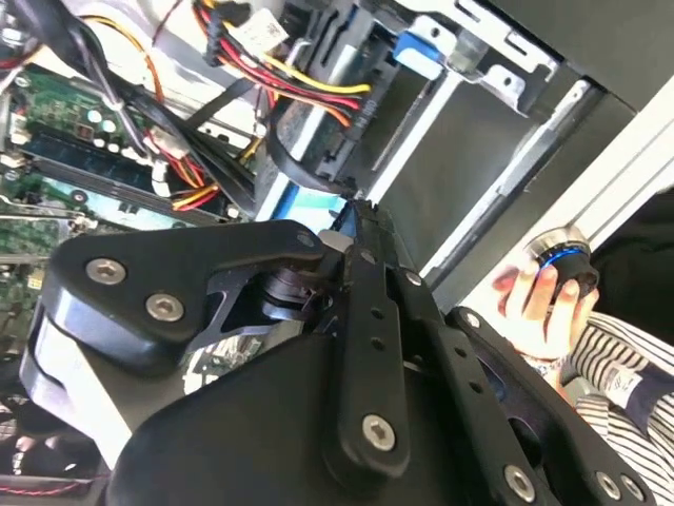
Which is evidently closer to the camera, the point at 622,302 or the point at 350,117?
the point at 350,117

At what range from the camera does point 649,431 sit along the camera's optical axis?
1.931 ft

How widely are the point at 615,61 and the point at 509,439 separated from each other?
137mm

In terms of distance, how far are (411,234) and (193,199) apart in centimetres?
13.6

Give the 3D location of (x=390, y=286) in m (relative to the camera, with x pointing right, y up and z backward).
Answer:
(0.016, -0.010, -0.123)

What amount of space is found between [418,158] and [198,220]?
6.92 inches

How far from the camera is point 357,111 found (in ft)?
0.503

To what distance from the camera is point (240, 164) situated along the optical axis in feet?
0.833

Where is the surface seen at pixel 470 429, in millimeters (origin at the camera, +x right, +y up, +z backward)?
(23, -30, -71)

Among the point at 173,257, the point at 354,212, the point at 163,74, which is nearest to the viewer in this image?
the point at 173,257

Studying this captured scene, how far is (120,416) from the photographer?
0.062 metres

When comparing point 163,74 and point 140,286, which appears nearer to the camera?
point 140,286

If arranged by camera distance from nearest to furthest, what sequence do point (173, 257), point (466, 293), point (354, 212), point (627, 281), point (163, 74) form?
point (173, 257) < point (354, 212) < point (466, 293) < point (163, 74) < point (627, 281)

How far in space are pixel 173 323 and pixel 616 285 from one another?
0.792 m

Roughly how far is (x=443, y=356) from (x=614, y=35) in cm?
12.6

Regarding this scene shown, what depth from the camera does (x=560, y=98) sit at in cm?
15.2

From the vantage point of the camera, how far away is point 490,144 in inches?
8.42

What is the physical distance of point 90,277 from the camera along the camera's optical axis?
69 mm

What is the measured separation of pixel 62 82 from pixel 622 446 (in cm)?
79.1

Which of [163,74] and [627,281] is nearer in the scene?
[163,74]

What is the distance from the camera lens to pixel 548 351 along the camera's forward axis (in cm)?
44.2

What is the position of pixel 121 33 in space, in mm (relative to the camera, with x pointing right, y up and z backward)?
(-129, 131, -249)

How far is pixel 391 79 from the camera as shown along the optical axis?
6.15 inches
